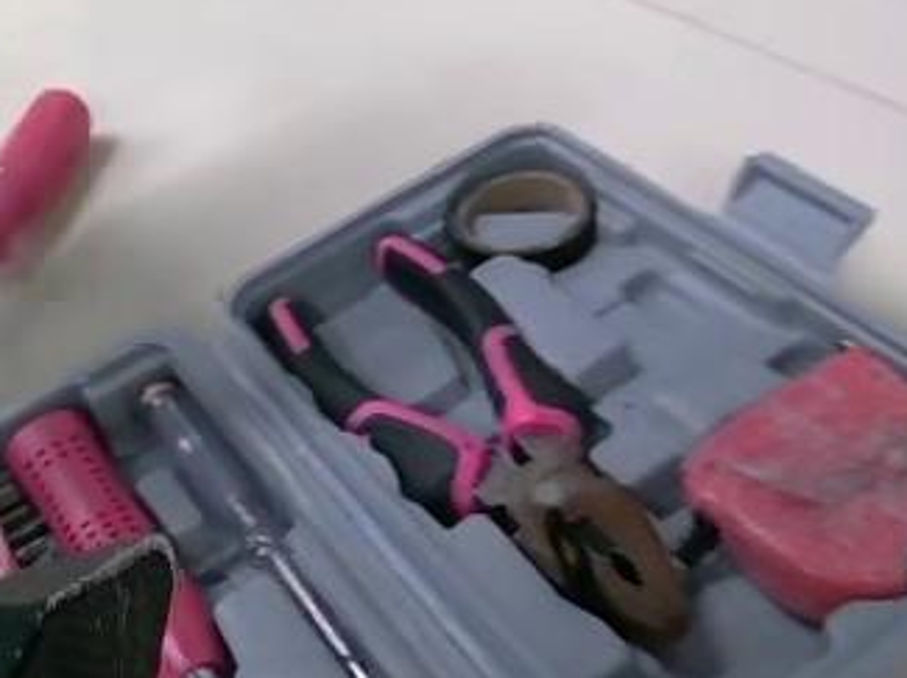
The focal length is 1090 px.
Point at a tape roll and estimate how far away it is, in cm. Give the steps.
Location: (498, 216)
Edge pixels: (447, 220), (595, 220)
Apparent size = 595 - 447 = 148 px
Real size ≈ 4.3 cm
Distance = focal length × real size / apparent size = 1090 × 4.3 / 148 = 31.7 cm
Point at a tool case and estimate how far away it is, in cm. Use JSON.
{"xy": [690, 311], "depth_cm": 28.6}
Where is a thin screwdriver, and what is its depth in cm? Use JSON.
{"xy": [213, 478], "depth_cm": 27.5}
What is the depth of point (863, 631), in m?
0.214
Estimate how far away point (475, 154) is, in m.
0.331
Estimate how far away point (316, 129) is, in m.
0.402
